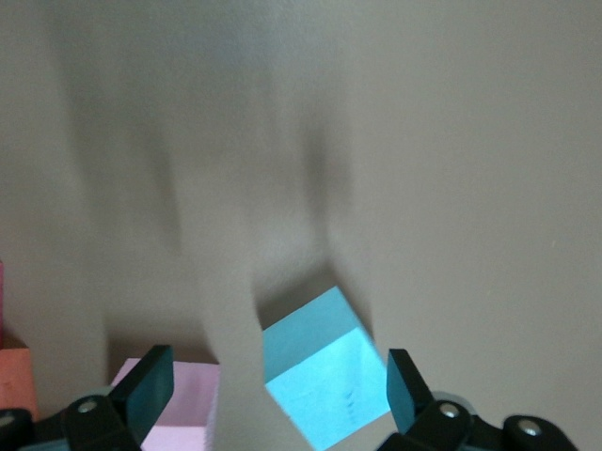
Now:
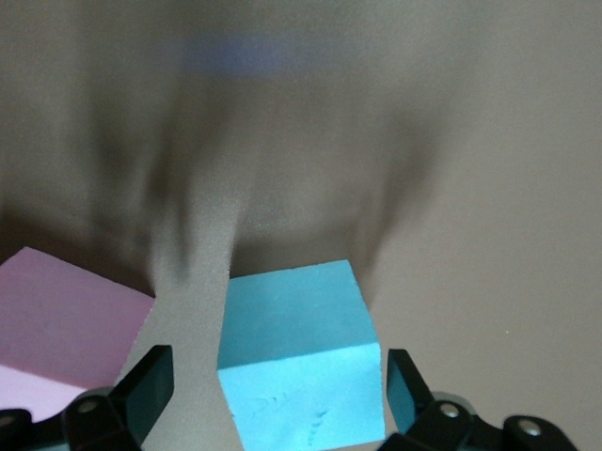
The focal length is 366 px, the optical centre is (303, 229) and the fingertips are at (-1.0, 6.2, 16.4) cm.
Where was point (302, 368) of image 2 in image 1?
[318, 363]
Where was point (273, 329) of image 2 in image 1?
[294, 347]
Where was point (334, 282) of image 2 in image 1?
[329, 302]
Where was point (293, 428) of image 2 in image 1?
[335, 413]
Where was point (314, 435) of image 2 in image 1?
[352, 414]
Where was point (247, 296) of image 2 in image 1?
[276, 336]
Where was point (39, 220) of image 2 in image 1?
[131, 336]
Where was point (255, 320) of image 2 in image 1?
[283, 347]
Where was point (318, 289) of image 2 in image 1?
[319, 311]
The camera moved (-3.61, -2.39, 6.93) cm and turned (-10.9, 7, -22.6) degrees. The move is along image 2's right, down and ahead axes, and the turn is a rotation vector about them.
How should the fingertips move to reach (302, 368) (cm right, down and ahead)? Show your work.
In image 1: (318, 363)
Lens distortion: small
Without the rotation = (318, 363) rotated by (10.9, -7, 22.6) degrees = (237, 278)
Shift in y = 278 - 368 = -90 px
Pixels from centre = 278 - 229 = 49 px
Depth = (focal length · move down - pixels from centre · move ahead) / shift = (366 · (-2.39) - 49 · 6.93) / (-90) = (-874.74 - 339.57) / (-90) = -1214.31 / (-90) = 13.5 cm
Right of the camera = (x - centre x) · depth / focal length = (302 - 303) · 13.5 / 366 = 0.0 cm
Down from the camera = (y - centre y) · depth / focal length = (368 - 229) · 13.5 / 366 = 5.1 cm
Offset = (right, down, depth) - fingertips = (0.0, 5.1, 13.5) - (-1.0, 6.2, 16.4) = (1.0, -1.1, -2.9) cm
Between the fingers? maybe
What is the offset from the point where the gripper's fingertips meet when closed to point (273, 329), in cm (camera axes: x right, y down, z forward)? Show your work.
In image 1: (294, 347)
Lens distortion: small
Without the rotation = (294, 347) rotated by (10.9, -7, 22.6) degrees = (221, 256)
Shift in y = 256 - 329 = -73 px
Pixels from centre = 256 - 229 = 27 px
Depth = (focal length · move down - pixels from centre · move ahead) / shift = (366 · (-2.39) - 27 · 6.93) / (-73) = (-874.74 - 187.11) / (-73) = -1061.85 / (-73) = 14.5 cm
Right of the camera = (x - centre x) · depth / focal length = (273 - 303) · 14.5 / 366 = -1.2 cm
Down from the camera = (y - centre y) · depth / focal length = (329 - 229) · 14.5 / 366 = 4.0 cm
Offset = (right, down, depth) - fingertips = (-1.2, 4.0, 14.5) - (-1.0, 6.2, 16.4) = (-0.2, -2.2, -1.9) cm
Between the fingers? no
